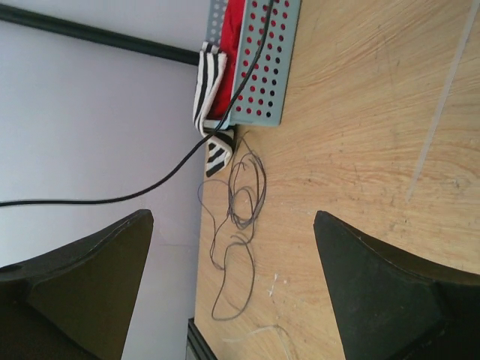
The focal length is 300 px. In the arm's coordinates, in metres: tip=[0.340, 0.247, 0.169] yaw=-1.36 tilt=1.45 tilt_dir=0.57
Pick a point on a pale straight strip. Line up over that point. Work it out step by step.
Pale straight strip: at (452, 67)
Where the gripper would land: (448, 231)
Offset right in the image ≈ 0.030 m
Offset up in the image ≈ 0.109 m
Image right, in the arm's axes = (cos(yaw), sin(yaw)) = (cos(-1.36), sin(-1.36)) = (0.209, -0.978)
Image up, in the arm's axes = (-sin(yaw), cos(yaw)) = (0.978, 0.209)
Move = offset right × image right + offset up × image up = 0.030 × (0.209, -0.978) + 0.109 × (0.978, 0.209) = (0.113, -0.007) m
Target = tip + move = (0.340, 0.247) + (0.113, -0.007) = (0.453, 0.240) m
Length of the move = √(0.113² + (-0.007)²) = 0.113 m
Lined up before moving (within 0.02 m)? 0.113 ≥ 0.02, so no
